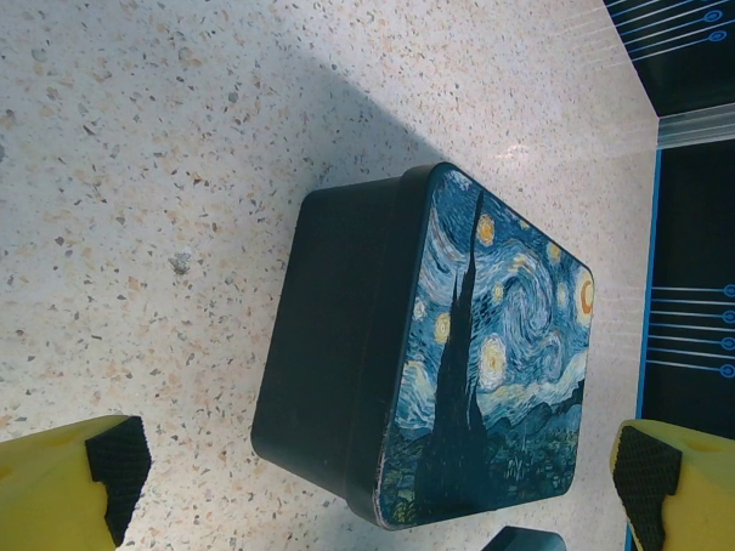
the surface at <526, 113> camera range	0.384 metres
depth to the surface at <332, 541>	0.235 metres
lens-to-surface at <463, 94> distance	0.316 metres
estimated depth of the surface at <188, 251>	0.180 metres
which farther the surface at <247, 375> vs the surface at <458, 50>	The surface at <458, 50>
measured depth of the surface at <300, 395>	0.185 metres
